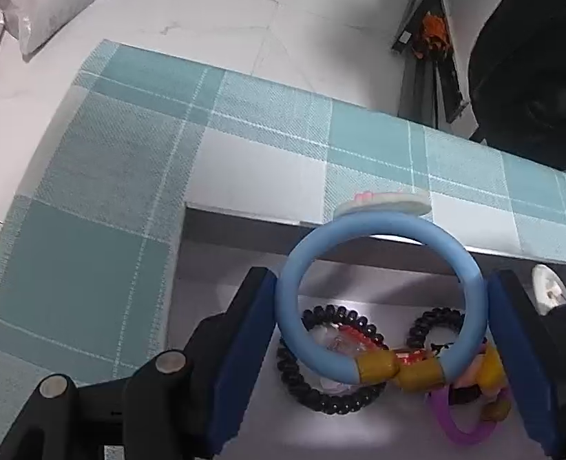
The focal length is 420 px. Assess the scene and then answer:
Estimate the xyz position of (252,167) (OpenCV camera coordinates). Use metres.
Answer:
(-0.017, -0.033, 0.229)

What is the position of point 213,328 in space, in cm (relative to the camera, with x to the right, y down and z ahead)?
(-1.6, 2.3, 9.5)

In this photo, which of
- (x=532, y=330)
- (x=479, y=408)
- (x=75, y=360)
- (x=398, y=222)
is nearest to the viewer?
(x=532, y=330)

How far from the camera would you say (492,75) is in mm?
493

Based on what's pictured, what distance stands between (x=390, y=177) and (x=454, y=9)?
108.0 centimetres

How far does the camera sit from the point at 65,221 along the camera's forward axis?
0.18 m

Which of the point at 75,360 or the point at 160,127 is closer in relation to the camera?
the point at 75,360

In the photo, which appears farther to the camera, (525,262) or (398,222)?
(525,262)

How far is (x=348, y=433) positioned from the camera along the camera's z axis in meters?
0.17

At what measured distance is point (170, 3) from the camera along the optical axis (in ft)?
2.92

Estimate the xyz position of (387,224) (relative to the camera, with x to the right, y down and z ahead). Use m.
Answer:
(0.029, -0.001, 0.116)

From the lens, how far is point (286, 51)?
91.5 cm

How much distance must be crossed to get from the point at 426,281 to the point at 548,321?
0.345 feet

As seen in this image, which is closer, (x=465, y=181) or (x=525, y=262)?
(x=525, y=262)

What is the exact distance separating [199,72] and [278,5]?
2.916 ft

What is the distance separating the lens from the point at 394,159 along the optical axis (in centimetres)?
26.1

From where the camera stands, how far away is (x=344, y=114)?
10.53 inches

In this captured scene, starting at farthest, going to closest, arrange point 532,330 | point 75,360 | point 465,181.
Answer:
point 465,181 → point 75,360 → point 532,330

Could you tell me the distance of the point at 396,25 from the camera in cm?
110.4

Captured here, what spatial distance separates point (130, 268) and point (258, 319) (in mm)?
101

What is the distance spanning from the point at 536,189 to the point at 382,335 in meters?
0.19

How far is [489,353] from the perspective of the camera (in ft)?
0.58
